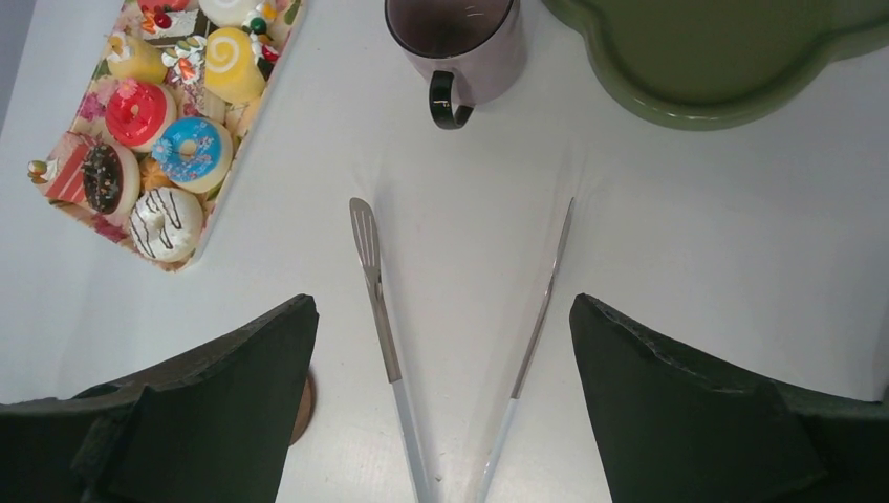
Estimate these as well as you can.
Prompt: How far are the gripper fingertips from the mauve mug?
Options: 0.402 m | 0.271 m
Response: 0.271 m

Prompt: distance gripper fingertips→the red-iced donut near (x=139, y=112)?
Options: 0.239 m | 0.421 m | 0.077 m | 0.135 m
Response: 0.421 m

Prompt: Say whether the blue-iced donut near (x=193, y=152) is less than 0.6 m from the pincer tips.
Options: Yes | No
Response: Yes

Prompt: How much does the wrist need to advance for the fingertips to be even with the tray near (x=701, y=62)?
Options: 0.424 m | 0.225 m
Response: 0.225 m

Prompt: Side of the tray near (x=701, y=62) with respect to the end effector: left or right?
Options: right | left
Response: right

